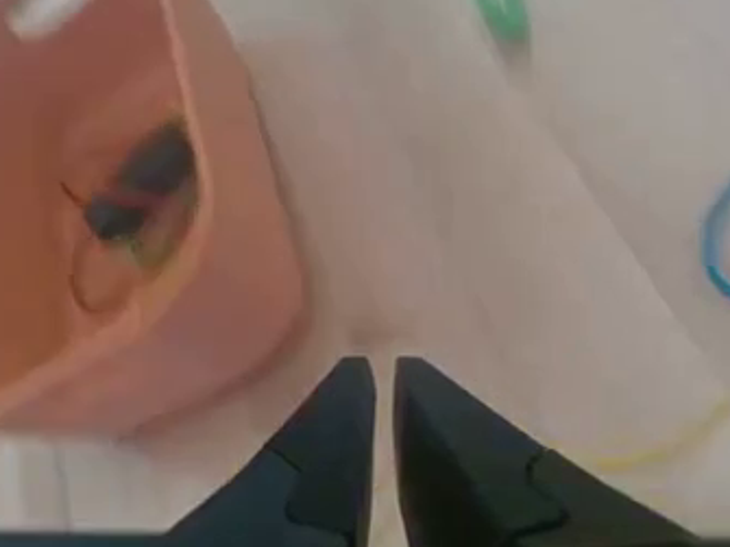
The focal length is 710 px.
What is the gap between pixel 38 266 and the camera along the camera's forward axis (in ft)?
1.029

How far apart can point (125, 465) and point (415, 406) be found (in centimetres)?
21.8

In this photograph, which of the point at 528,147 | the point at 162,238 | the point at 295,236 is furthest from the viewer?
the point at 162,238

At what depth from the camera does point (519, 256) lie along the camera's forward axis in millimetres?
237

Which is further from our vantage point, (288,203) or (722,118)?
(288,203)

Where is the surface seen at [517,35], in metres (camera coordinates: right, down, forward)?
(0.057, -0.089, 0.272)

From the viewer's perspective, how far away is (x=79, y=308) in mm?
315

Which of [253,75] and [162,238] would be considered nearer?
[162,238]

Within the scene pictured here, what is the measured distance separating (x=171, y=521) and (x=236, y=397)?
0.170 feet

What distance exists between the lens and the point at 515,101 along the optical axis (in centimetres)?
26.1

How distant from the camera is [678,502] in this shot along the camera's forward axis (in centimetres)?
19.1

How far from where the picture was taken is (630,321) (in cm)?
21.4

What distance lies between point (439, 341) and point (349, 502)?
176 mm

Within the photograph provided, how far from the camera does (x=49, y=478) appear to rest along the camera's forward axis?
293 millimetres

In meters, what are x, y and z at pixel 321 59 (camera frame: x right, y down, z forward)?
(-0.020, -0.095, 0.314)

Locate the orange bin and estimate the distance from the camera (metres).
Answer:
[232, 306], 0.215 metres

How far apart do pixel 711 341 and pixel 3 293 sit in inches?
10.45

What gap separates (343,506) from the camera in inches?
2.50
